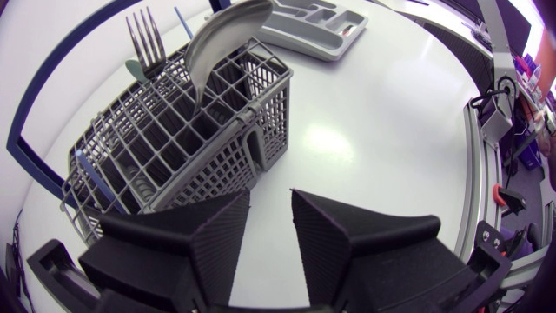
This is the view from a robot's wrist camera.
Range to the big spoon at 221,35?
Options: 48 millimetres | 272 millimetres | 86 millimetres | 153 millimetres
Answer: 86 millimetres
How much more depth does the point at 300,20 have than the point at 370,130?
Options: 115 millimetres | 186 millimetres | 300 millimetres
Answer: 115 millimetres
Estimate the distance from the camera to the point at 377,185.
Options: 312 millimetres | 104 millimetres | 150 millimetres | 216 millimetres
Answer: 216 millimetres
